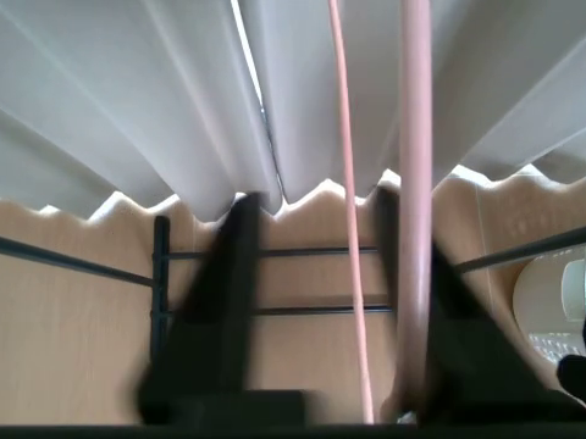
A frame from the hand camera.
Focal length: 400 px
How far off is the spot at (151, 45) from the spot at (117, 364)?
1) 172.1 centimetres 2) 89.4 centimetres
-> 2
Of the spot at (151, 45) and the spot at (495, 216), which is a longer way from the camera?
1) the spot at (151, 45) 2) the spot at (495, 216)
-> 2
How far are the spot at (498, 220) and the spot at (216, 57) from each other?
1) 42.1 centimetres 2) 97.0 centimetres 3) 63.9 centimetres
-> 2
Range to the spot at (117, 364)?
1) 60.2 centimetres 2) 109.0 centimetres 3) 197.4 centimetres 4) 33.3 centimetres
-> 2
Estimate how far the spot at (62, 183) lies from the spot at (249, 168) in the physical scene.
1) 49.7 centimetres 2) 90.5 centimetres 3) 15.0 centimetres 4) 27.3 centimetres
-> 1
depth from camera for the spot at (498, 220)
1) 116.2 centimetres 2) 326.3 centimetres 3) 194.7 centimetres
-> 1
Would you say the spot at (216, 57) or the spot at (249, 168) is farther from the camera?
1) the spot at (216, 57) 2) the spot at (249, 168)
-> 2
